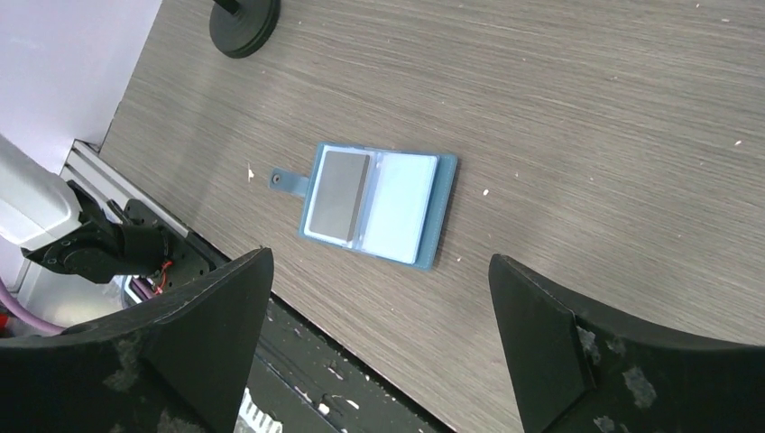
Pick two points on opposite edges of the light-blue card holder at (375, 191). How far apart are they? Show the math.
True size ≈ 10.0 cm
Edge pixels: (345, 248), (369, 148)
Apparent size = √((369 − 345)² + (248 − 148)²) = 103 px
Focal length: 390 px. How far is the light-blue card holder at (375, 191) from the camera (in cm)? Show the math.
Depth = focal length × true size / apparent size = 390 × 10.0 / 103 = 37.9 cm
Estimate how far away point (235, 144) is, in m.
0.480
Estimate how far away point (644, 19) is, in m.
0.300
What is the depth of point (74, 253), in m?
0.380
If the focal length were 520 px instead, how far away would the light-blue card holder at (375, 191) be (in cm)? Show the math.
Depth = focal length × true size / apparent size = 520 × 10.0 / 103 = 50.5 cm
